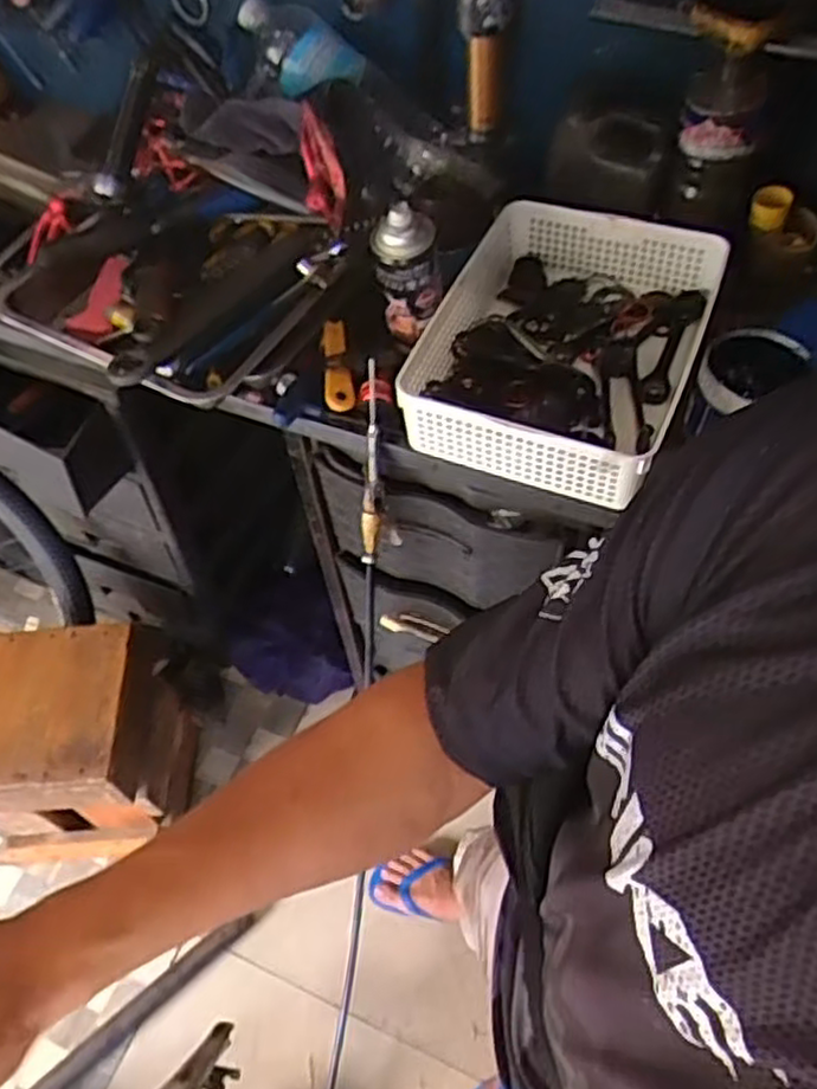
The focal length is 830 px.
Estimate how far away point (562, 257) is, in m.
0.799
